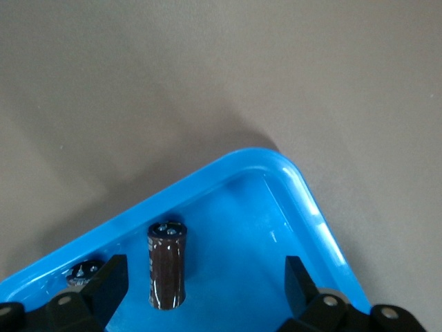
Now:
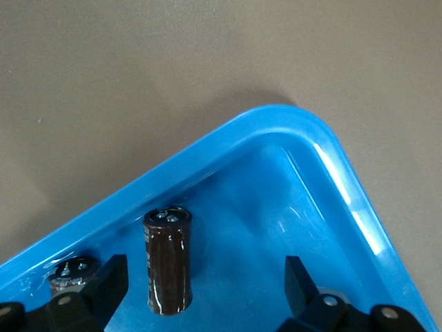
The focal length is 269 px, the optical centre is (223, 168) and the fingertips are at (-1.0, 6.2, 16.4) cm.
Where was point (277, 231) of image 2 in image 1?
[256, 242]
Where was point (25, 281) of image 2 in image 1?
[43, 282]
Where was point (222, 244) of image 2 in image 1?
[212, 252]
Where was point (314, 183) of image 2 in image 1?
[287, 207]
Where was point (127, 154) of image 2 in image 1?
[134, 177]
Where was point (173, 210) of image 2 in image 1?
[171, 224]
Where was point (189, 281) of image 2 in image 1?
[183, 282]
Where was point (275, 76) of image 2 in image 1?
[257, 119]
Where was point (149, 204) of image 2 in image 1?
[152, 220]
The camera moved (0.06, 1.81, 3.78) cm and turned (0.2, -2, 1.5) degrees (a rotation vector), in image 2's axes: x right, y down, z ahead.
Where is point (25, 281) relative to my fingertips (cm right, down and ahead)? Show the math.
In image 1: (43, 282)
Lens distortion: small
Without the rotation = (43, 282) rotated by (-0.2, 2, -1.5) degrees = (59, 285)
Parallax in x = 59 - 25 = 34 px
Pixels from centre = 59 - 223 = -164 px
Depth = (focal length * move right - pixels from centre * move ahead) / parallax = (269 * 0.06 - (-164) * 3.78) / 34 = (16.14 - (-619.92)) / 34 = 636.06 / 34 = 18.7 cm
Right of the camera = (x - centre x) * depth / focal length = (25 - 223) * 18.7 / 269 = -13.8 cm
Down from the camera = (y - centre y) * depth / focal length = (281 - 168) * 18.7 / 269 = 7.9 cm
Offset = (right, down, depth) - fingertips = (-13.8, 7.9, 18.7) - (-1.0, 6.2, 16.4) = (-12.8, 1.7, 2.3) cm
Would the fingertips close on that exact spot? no
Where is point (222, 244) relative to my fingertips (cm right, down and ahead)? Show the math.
In image 1: (212, 252)
Lens distortion: small
Without the rotation = (212, 252) rotated by (-0.2, 2, -1.5) degrees = (224, 253)
Parallax in y = 253 - 244 = 9 px, too small to triangulate
Depth: about 18.3 cm
Right of the camera = (x - centre x) * depth / focal length = (222 - 223) * 18.3 / 269 = -0.1 cm
Down from the camera = (y - centre y) * depth / focal length = (244 - 168) * 18.3 / 269 = 5.2 cm
Offset = (right, down, depth) - fingertips = (-0.1, 5.2, 18.3) - (-1.0, 6.2, 16.4) = (0.9, -1.0, 1.9) cm
Would the fingertips close on that exact spot? no
